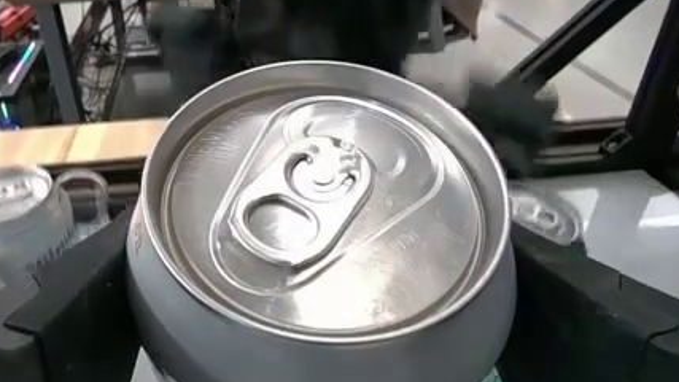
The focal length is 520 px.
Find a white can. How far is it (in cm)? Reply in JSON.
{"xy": [8, 226], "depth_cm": 25.0}
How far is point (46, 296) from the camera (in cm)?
6.7
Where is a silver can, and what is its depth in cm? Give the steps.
Pixel: (320, 252)
Opposite edges: (129, 244), (508, 244)
Size in pixels = 508 − 129 = 379 px
True size ≈ 5.9 cm
Depth = focal length × true size ÷ size in pixels = 520 × 5.9 ÷ 379 = 8.1 cm
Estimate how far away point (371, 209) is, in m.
0.083
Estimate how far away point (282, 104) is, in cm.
9.9
